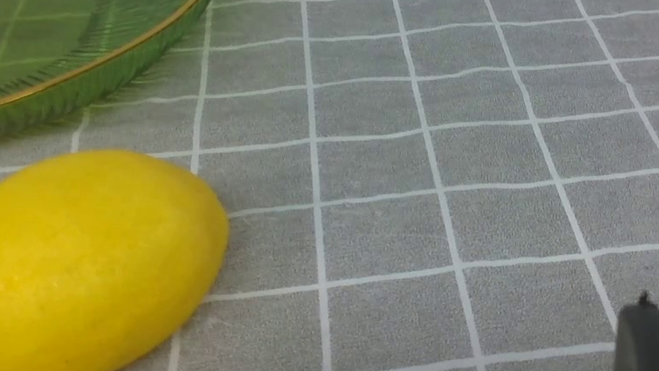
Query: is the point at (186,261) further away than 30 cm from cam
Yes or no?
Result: no
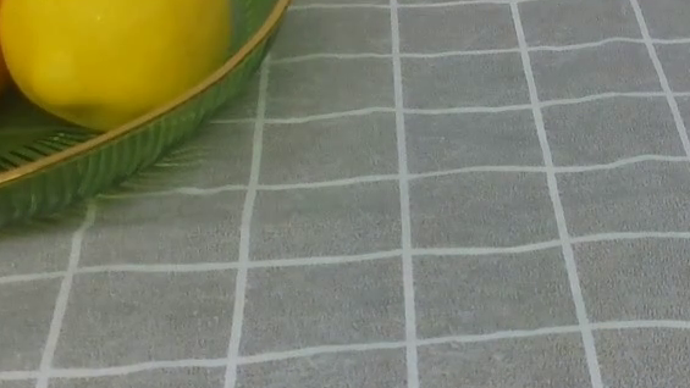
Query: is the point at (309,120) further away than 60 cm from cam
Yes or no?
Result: no
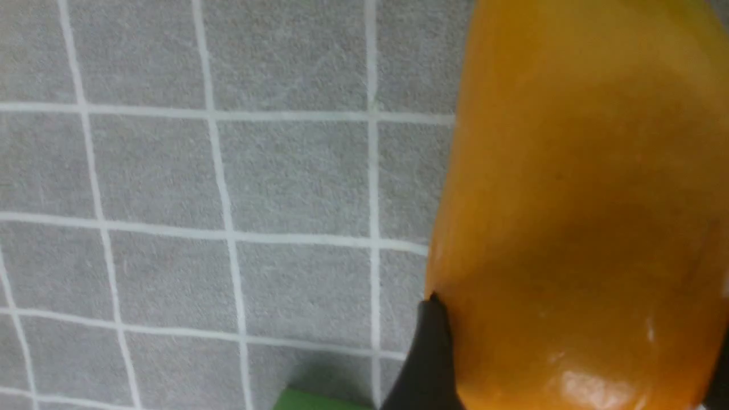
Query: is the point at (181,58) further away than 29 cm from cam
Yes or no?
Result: no
